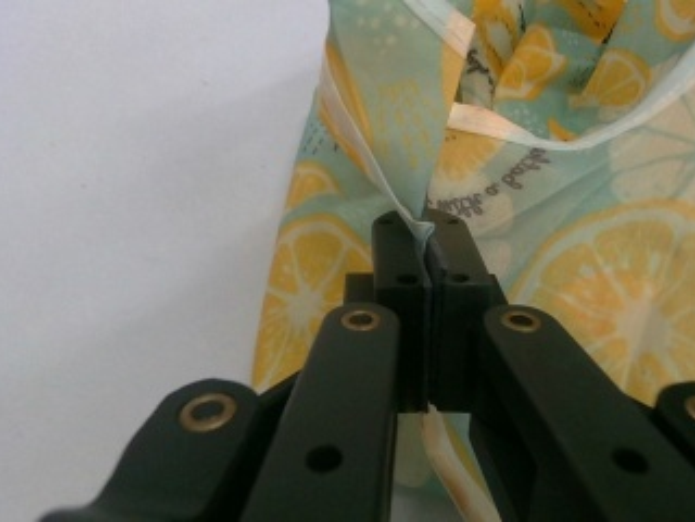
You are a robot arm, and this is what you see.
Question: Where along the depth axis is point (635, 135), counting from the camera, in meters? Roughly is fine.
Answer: 0.10

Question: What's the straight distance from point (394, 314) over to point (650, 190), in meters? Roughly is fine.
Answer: 0.06

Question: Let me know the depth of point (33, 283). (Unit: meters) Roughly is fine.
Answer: 0.13

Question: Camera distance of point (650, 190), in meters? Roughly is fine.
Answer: 0.10

